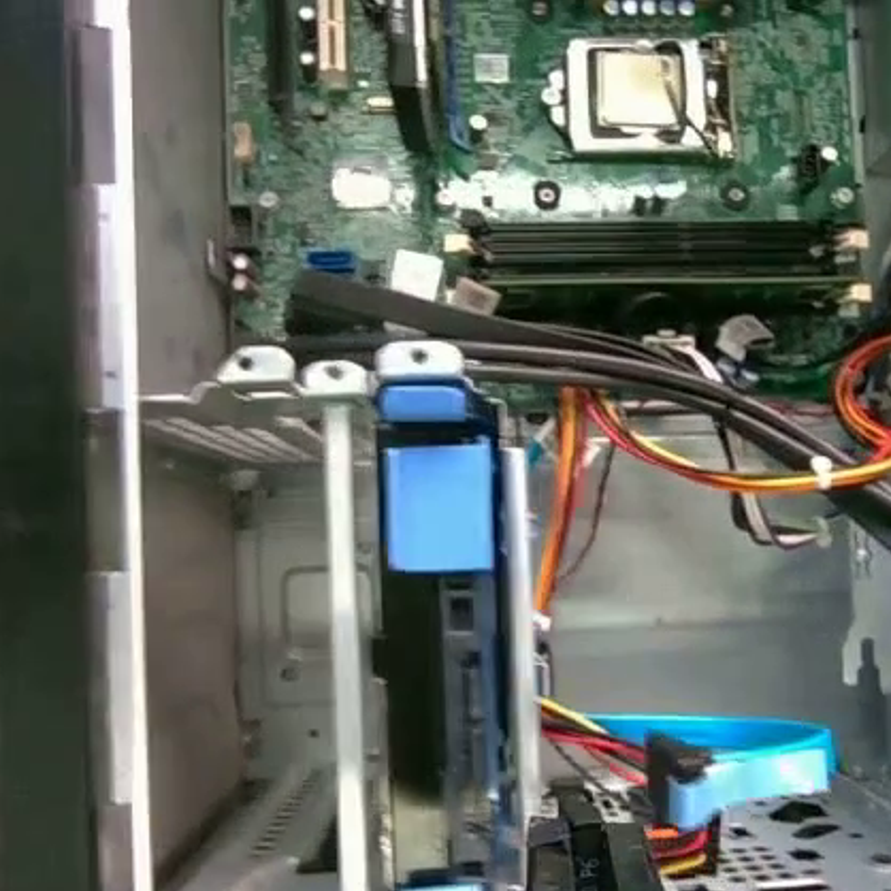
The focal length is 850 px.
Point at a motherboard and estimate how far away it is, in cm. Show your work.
Position in the image: (629, 165)
Edge pixels: (231, 173), (853, 173)
Size in the image = 853 - 231 = 622 px
Real size ~ 24.2 cm
Distance from the camera = focal length * real size / size in the image = 850 * 24.2 / 622 = 33.1 cm
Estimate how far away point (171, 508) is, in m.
0.25
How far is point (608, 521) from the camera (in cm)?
33.9
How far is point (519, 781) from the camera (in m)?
0.19
